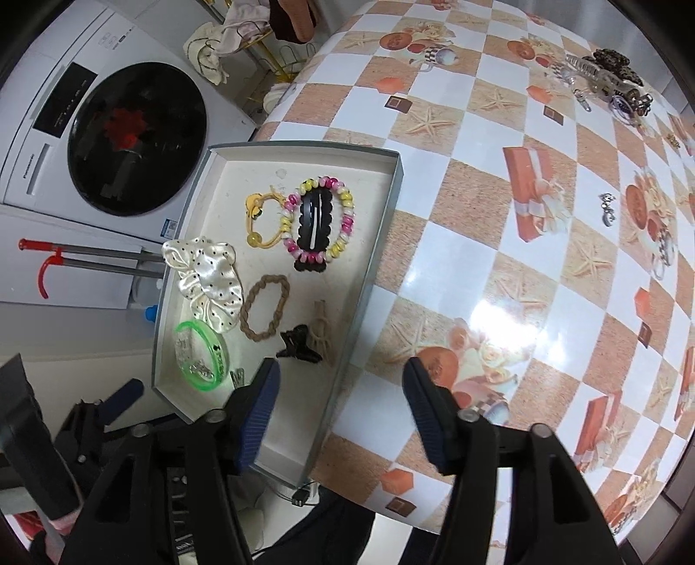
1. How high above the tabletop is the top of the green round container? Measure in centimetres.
about 3.2 cm
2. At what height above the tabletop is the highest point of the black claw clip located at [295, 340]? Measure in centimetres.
about 2.1 cm
